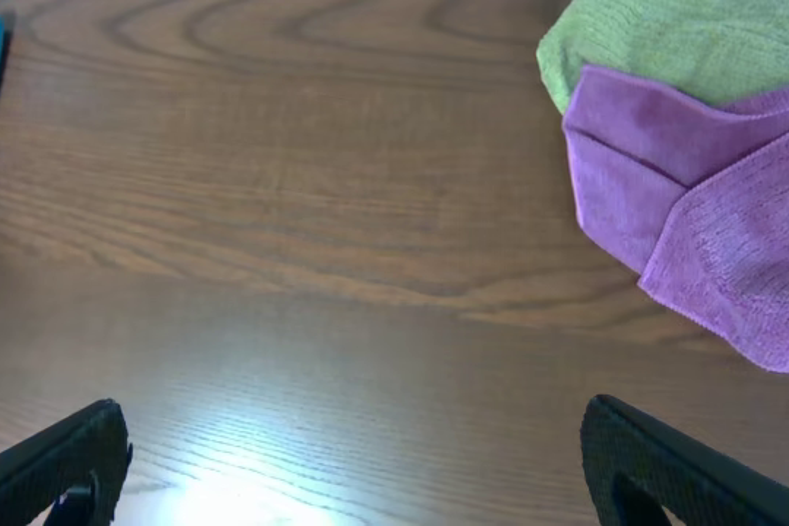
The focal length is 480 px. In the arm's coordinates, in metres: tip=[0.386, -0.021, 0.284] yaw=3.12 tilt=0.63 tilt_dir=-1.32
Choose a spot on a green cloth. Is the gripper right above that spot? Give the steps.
Green cloth: pixel (723, 48)
Going straight down, the gripper lands at: (416, 368)
Gap right in the picture ≈ 0.213 m
Gap up in the picture ≈ 0.218 m
Picture right, in the arm's axes = (cos(yaw), sin(yaw)) = (cos(3.12), sin(3.12)) = (-1.000, 0.022)
Picture up, in the arm's axes = (-sin(yaw), cos(yaw)) = (-0.022, -1.000)
Move = gap right × picture right + gap up × picture up = 0.213 × (-1.000, 0.022) + 0.218 × (-0.022, -1.000) = (-0.218, -0.213) m
Goal = tip + move = (0.386, -0.021) + (-0.218, -0.213) = (0.168, -0.234) m
Distance to move = √((-0.218)² + (-0.213)²) = 0.305 m
Lined up (within 0.02 m)? 0.305 ≥ 0.02, so no
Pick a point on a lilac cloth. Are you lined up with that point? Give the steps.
Lilac cloth: pixel (694, 173)
Going straight down, the gripper lands at: (416, 368)
Gap right in the picture ≈ 0.201 m
Gap up in the picture ≈ 0.140 m
Picture right, in the arm's axes = (cos(yaw), sin(yaw)) = (cos(3.12), sin(3.12)) = (-1.000, 0.022)
Picture up, in the arm's axes = (-sin(yaw), cos(yaw)) = (-0.022, -1.000)
Move = gap right × picture right + gap up × picture up = 0.201 × (-1.000, 0.022) + 0.140 × (-0.022, -1.000) = (-0.204, -0.136) m
Goal = tip + move = (0.386, -0.021) + (-0.204, -0.136) = (0.182, -0.157) m
Distance to move = √((-0.204)² + (-0.136)²) = 0.245 m
Lined up (within 0.02 m)? 0.245 ≥ 0.02, so no
